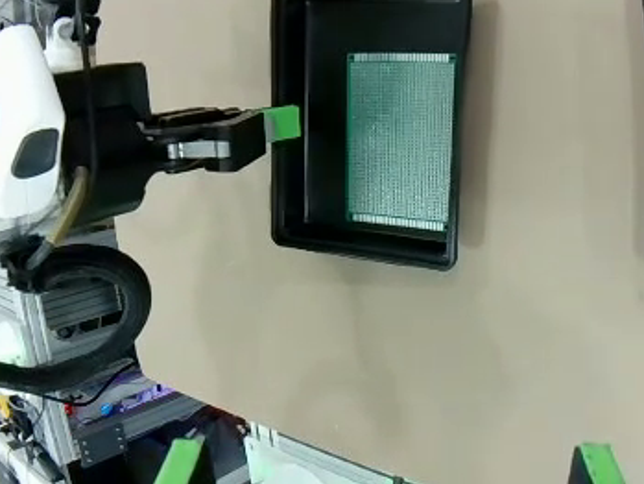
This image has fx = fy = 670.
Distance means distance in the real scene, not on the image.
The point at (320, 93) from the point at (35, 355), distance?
around 56.2 inches

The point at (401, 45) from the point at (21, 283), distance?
around 11.3 inches

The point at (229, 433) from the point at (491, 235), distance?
around 81.1 inches

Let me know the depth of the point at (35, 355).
around 63.7 inches

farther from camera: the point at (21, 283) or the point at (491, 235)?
the point at (491, 235)

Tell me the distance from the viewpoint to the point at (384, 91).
around 18.0 inches

